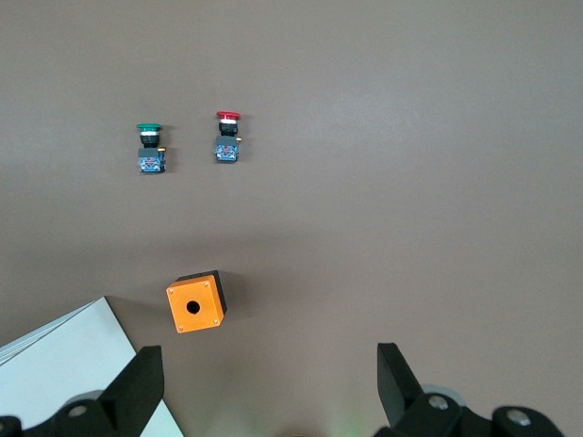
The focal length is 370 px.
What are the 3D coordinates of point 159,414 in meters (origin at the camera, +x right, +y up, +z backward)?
(-0.234, -0.350, -0.645)

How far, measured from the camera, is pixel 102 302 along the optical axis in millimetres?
633

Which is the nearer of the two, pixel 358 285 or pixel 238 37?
pixel 238 37

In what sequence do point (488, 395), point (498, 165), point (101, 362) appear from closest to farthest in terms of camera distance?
point (101, 362) → point (498, 165) → point (488, 395)

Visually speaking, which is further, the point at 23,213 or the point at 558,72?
the point at 23,213

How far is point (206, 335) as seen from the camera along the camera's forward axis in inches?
25.84

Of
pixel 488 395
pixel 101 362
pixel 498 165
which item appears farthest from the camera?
pixel 488 395

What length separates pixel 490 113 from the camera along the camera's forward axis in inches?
23.22

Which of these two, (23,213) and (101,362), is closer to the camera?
(101,362)

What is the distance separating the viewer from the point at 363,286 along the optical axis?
0.637 m

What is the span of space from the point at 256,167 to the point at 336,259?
0.685 ft

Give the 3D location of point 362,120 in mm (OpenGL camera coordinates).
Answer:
(117, 162, -597)

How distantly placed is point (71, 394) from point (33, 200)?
340 mm

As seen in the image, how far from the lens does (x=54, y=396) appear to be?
451 mm

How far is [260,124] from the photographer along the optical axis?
1.976ft

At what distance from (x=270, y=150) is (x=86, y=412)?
533 mm

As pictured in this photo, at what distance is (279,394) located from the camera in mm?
670

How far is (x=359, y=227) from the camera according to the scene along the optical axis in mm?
622

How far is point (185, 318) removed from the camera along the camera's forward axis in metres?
0.586

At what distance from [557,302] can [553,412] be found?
211 millimetres

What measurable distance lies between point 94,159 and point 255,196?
0.278 metres

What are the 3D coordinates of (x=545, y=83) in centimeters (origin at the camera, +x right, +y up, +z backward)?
(41.1, 21.9, -58.1)

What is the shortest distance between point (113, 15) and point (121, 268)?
42.0cm
